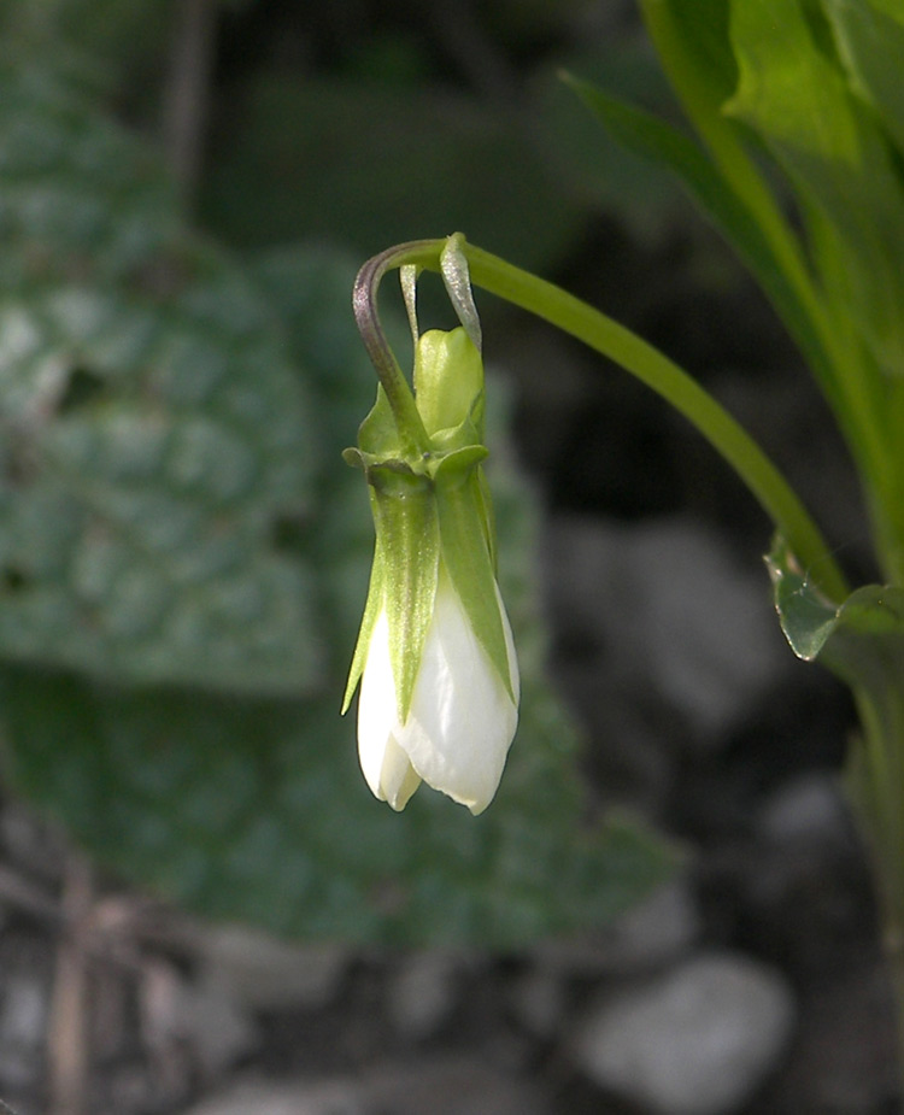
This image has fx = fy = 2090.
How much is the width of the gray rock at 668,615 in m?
I'd put it at 0.017 m.
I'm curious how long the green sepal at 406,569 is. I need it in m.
Approximately 0.012 m.
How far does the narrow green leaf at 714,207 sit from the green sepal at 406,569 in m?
Approximately 0.031 m.
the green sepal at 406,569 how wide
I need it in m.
I'd estimate 0.003 m.
